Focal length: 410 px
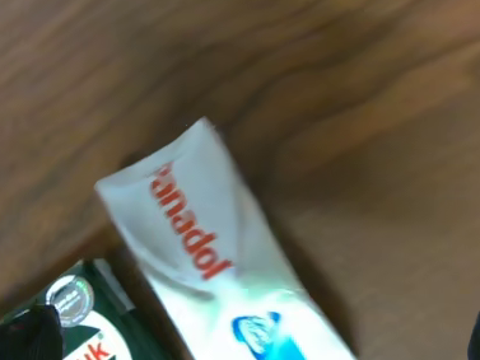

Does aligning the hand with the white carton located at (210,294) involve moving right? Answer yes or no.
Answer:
No.
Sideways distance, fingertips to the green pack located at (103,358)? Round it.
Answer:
Left: 6 centimeters.
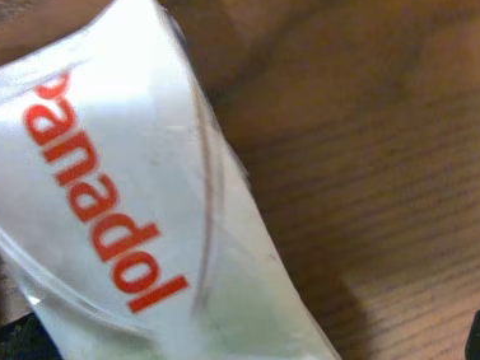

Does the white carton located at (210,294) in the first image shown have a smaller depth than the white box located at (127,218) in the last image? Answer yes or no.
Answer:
No.
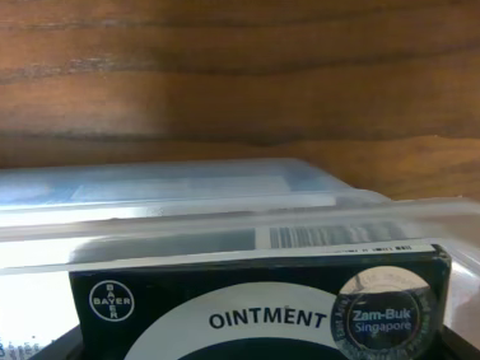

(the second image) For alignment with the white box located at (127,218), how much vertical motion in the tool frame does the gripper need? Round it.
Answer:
Up: 3 centimeters.
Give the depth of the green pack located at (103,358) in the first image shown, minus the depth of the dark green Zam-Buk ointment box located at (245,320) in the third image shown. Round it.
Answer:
8 centimeters.
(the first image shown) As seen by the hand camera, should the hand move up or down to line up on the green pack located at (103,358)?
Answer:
Down.
